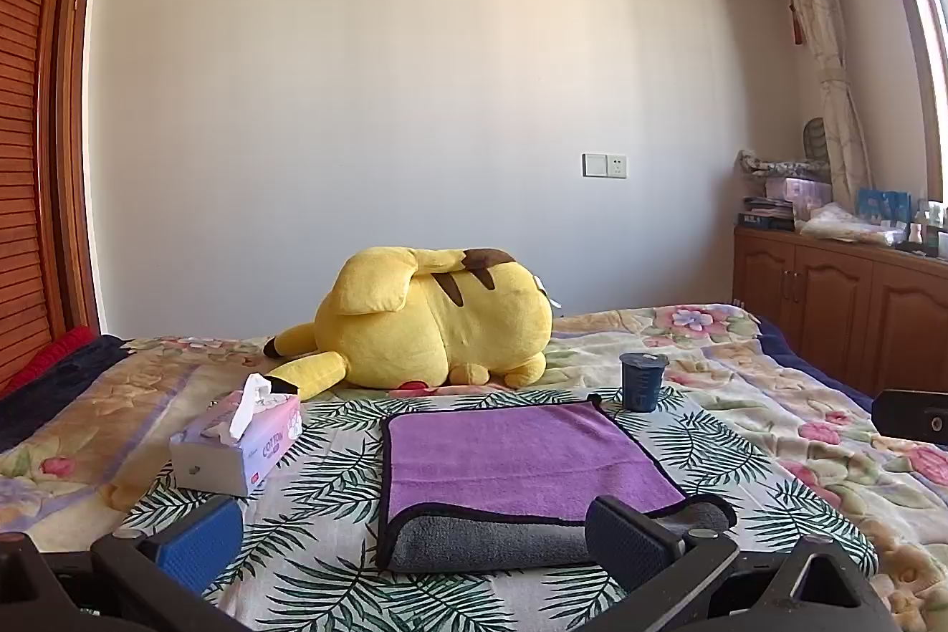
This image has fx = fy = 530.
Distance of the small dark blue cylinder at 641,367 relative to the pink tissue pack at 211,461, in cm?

That's roughly 48.9 cm.

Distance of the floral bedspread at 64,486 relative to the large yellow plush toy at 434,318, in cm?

That's roughly 54.5 cm.

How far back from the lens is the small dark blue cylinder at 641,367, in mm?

606 mm from the camera.

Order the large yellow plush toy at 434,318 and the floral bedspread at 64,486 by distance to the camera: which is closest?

The closer one is the floral bedspread.

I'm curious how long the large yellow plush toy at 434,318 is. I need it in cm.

It measures roughly 41.4 cm.

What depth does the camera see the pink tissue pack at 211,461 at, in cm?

Looks like 45.1 cm.

